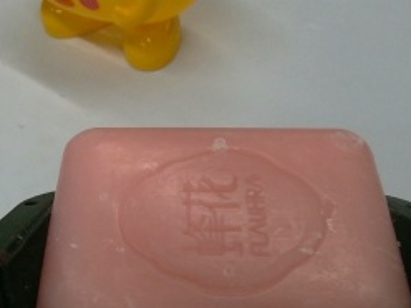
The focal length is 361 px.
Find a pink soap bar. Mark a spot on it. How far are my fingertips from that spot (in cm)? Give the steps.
Where the fingertips would meet: at (213, 226), depth: about 11.2 cm
Pink soap bar: at (224, 249), depth: about 7.3 cm
Forward = object depth - fingertip depth = 7.3 - 11.2 = -3.9 cm
Right of the fingertips: about -0.1 cm
Down from the fingertips: about 0.2 cm
Total distance = sqrt(forward^2 + right^2 + down^2) = sqrt((-3.9)^2 + (-0.1)^2 + 0.2^2) = 3.9 cm
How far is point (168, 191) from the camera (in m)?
0.080
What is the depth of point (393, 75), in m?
0.187
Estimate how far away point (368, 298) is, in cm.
6.9
